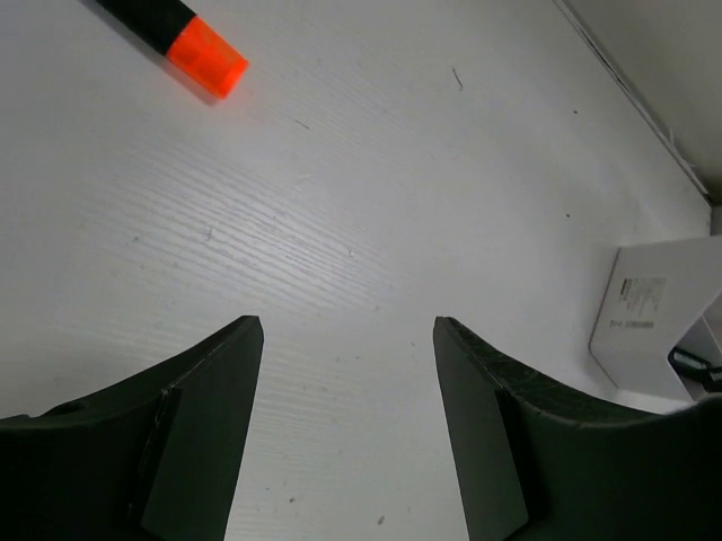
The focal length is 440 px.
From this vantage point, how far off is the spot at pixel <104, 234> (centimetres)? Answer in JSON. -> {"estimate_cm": 19.7}
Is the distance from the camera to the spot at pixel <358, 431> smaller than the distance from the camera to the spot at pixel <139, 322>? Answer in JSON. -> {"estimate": false}
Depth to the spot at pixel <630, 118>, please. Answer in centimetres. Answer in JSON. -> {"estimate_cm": 53.5}
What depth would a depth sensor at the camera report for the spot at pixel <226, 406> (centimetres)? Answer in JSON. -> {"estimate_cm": 11.3}
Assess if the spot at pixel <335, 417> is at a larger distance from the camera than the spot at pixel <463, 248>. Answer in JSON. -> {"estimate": false}
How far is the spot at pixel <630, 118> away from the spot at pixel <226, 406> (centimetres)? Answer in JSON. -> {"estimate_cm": 60.0}
